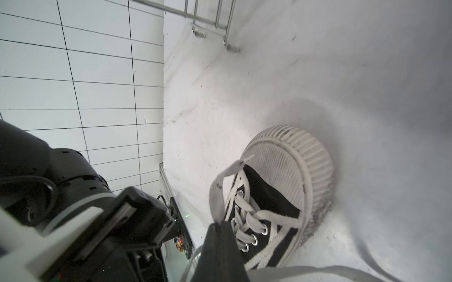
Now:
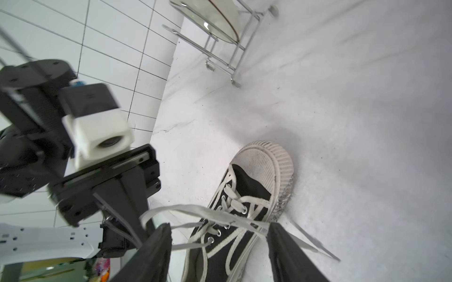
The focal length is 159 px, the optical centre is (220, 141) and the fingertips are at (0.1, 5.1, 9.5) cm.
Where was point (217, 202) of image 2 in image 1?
[230, 213]
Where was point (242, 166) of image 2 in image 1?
[254, 167]
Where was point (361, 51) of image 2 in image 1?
out of view
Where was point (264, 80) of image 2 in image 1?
[271, 32]
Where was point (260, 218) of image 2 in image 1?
[288, 241]
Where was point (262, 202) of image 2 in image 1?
[288, 221]
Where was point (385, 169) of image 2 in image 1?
out of view
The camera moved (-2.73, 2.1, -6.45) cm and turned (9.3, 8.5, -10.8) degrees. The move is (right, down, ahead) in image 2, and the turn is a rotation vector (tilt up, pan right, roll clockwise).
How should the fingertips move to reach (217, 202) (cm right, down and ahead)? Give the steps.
Match in image 1: (230, 213)
Lens distortion: small
With the camera's turn undone = (230, 213) rotated by (-9.3, -8.5, 10.8) degrees = (189, 246)
Disparity in y = 246 - 202 = 44 px
Pixels from centre = 246 - 141 = 105 px
Depth = (focal length · move down - pixels from centre · move ahead) / disparity = (159 · 2.1 - 105 · (-6.45)) / 44 = (333.9 - (-677.25)) / 44 = 1011.15 / 44 = 23.0 cm
Right of the camera ≈ -0.4 cm
Down from the camera ≈ 8.3 cm
Offset = (right, down, depth) - fingertips = (-0.4, 8.3, 23.0) - (0.1, 5.1, 9.5) = (-0.5, 3.2, 13.5) cm
Is that point where the fingertips would close? no
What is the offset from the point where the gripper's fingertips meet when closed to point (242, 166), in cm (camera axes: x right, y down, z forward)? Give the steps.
Match in image 1: (254, 167)
Lens distortion: small
With the camera's turn undone = (254, 167) rotated by (-9.3, -8.5, 10.8) degrees = (223, 198)
Disparity in y = 198 - 166 = 32 px
Pixels from centre = 198 - 141 = 57 px
Depth = (focal length · move down - pixels from centre · move ahead) / disparity = (159 · 2.1 - 57 · (-6.45)) / 32 = (333.9 - (-367.65)) / 32 = 701.55 / 32 = 21.9 cm
Right of the camera ≈ 3.2 cm
Down from the camera ≈ 3.3 cm
Offset = (right, down, depth) - fingertips = (3.2, 3.3, 21.9) - (0.1, 5.1, 9.5) = (3.1, -1.8, 12.4) cm
Is that point where the fingertips would close? no
